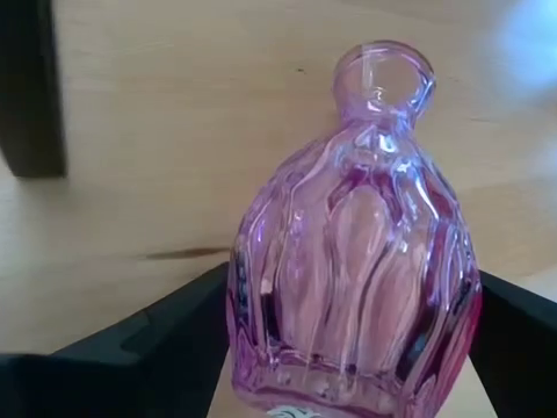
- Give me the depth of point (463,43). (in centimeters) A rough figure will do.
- Roughly 19 centimeters.
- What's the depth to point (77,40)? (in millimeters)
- Roughly 109 millimeters from the viewpoint.
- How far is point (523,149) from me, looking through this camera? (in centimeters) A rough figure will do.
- Around 20 centimeters.
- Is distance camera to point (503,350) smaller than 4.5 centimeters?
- no
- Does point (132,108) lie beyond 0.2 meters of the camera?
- no
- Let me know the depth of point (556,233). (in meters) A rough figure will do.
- I'd estimate 0.19 meters.
